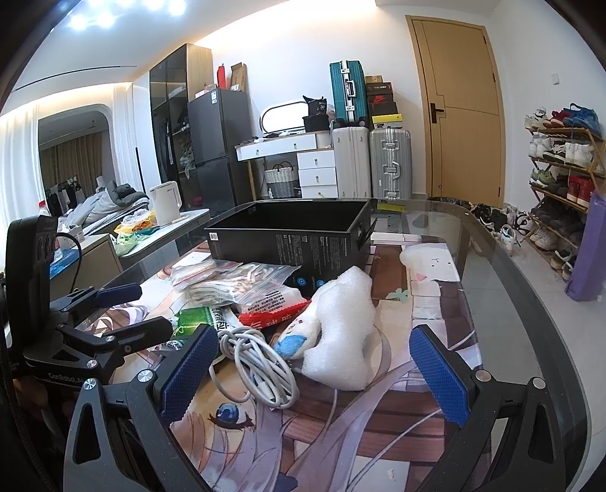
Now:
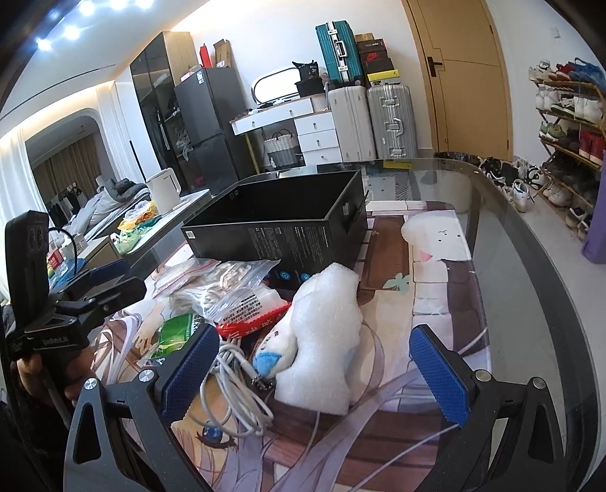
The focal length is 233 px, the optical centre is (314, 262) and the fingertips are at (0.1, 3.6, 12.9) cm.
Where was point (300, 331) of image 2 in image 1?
[326, 317]
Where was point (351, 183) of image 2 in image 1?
[364, 209]
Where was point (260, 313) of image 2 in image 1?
[283, 306]
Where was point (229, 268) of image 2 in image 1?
[254, 267]
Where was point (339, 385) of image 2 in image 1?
[358, 363]
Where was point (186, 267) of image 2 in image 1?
[203, 266]
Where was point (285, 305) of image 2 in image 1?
[305, 302]
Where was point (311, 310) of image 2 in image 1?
[337, 299]
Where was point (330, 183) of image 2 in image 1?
[344, 208]
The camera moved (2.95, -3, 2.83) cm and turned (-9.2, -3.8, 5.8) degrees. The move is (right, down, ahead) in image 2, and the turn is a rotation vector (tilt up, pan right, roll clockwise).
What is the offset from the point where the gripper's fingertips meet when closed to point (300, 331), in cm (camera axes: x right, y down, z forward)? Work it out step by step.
In image 1: (326, 317)
Lens distortion: small
Without the rotation = (326, 317) rotated by (9.2, 3.8, -5.8) degrees = (345, 277)
Disparity in y = 277 - 331 = -54 px
Pixels from centre = 277 - 262 = 15 px
Depth = (focal length * move down - pixels from centre * move ahead) / disparity = (233 * (-3) - 15 * 2.83) / (-54) = (-699 - 42.45) / (-54) = -741.45 / (-54) = 13.7 cm
Right of the camera = (x - centre x) * depth / focal length = (300 - 314) * 13.7 / 233 = -0.8 cm
Down from the camera = (y - centre y) * depth / focal length = (331 - 262) * 13.7 / 233 = 4.1 cm
From the fingertips = (right, down, depth) - fingertips = (-0.8, 4.1, 13.7) - (0.1, 3.6, 12.9) = (-0.9, 0.5, 0.8) cm
Is that point where the fingertips would close? maybe
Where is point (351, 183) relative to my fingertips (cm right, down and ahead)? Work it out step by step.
In image 1: (364, 209)
Lens distortion: small
Without the rotation = (364, 209) rotated by (9.2, 3.8, -5.8) degrees = (376, 161)
Disparity in x = 376 - 351 = 25 px
Pixels from centre = 376 - 314 = 62 px
Depth = (focal length * move right - pixels from centre * move ahead) / disparity = (233 * 2.95 - 62 * 2.83) / 25 = (687.35 - 175.46) / 25 = 511.89 / 25 = 20.5 cm
Right of the camera: about 3.4 cm
Down from the camera: about -7.3 cm
From the fingertips = (right, down, depth) - fingertips = (3.4, -7.3, 20.5) - (0.1, 3.6, 12.9) = (3.3, -10.9, 7.6) cm
Is that point where the fingertips would close? no
